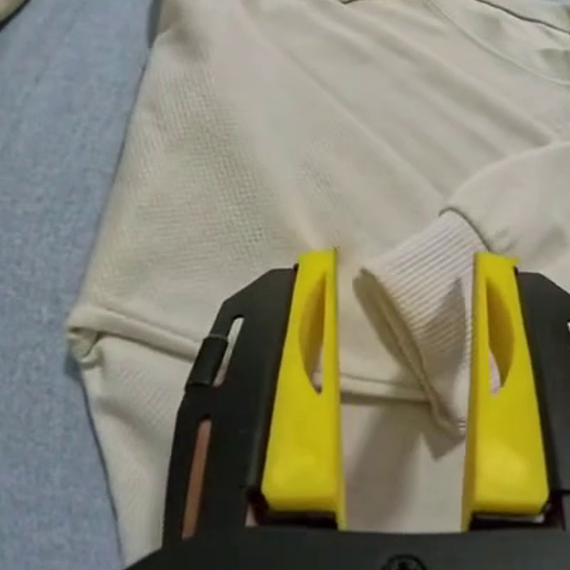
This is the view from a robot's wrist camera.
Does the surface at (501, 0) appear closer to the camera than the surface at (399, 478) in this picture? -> nope
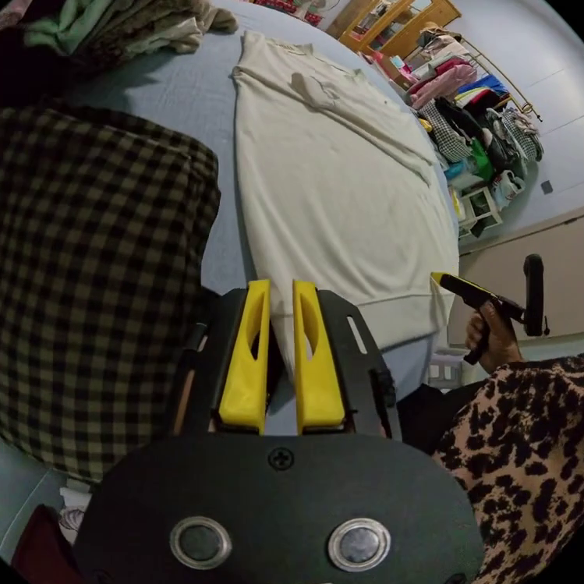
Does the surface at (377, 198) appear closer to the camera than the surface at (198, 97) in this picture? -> nope
